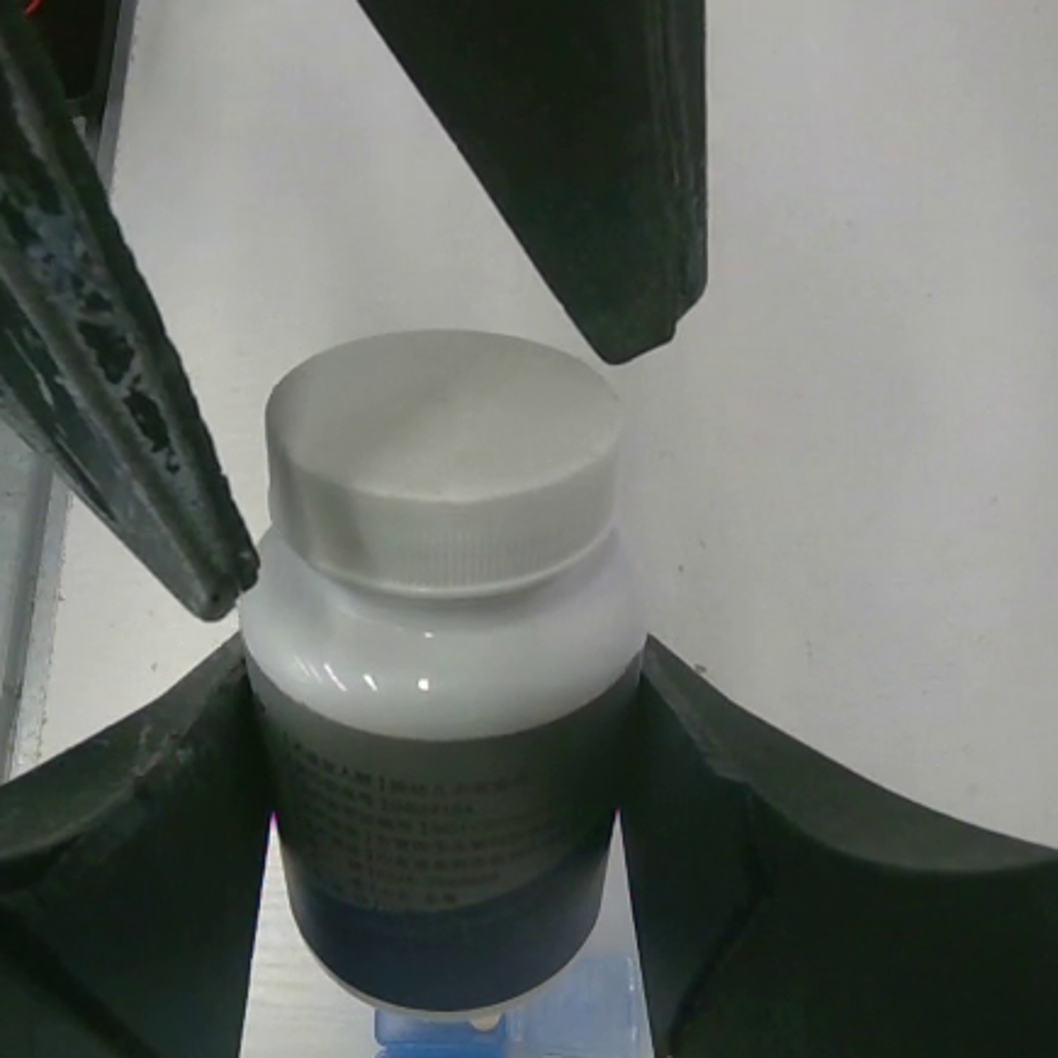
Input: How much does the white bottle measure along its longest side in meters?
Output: 0.091 m.
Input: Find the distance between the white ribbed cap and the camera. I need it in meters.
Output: 0.095 m.
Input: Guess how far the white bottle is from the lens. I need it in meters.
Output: 0.097 m.
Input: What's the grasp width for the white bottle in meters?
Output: 0.045 m.
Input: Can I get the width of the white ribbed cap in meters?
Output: 0.035 m.
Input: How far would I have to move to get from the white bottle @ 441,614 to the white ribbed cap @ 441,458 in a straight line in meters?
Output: 0.016 m.
